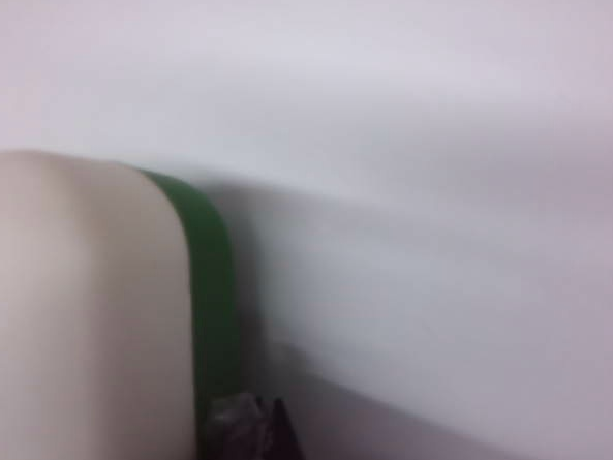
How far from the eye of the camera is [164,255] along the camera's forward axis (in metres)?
0.08

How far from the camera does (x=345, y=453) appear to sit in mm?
121

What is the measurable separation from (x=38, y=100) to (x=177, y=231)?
0.10 meters

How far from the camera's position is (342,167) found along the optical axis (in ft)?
0.40

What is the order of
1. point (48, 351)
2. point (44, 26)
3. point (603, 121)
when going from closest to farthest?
1. point (48, 351)
2. point (603, 121)
3. point (44, 26)

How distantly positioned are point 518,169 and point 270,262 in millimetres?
66

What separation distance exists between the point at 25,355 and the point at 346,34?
0.10 m

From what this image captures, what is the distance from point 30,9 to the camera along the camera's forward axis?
153 mm

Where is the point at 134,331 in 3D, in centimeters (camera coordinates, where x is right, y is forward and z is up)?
(-2.7, 7.3, -1.6)

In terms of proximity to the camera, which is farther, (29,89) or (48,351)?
(29,89)

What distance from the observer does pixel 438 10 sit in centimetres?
11.2

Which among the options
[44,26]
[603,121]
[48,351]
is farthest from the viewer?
[44,26]

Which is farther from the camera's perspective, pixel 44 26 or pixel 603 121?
pixel 44 26

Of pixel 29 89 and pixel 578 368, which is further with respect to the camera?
pixel 29 89

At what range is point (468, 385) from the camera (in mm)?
111

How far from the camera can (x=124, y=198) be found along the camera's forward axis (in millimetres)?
81

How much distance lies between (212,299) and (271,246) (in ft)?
0.10

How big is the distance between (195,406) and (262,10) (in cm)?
10.0

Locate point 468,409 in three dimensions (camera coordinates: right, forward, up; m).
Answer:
(0.038, 0.112, -0.043)

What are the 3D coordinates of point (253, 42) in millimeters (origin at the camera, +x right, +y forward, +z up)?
(-14, 128, 51)

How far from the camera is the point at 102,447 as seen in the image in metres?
0.07

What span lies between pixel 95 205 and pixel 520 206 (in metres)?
0.09

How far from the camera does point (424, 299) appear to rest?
11.5cm
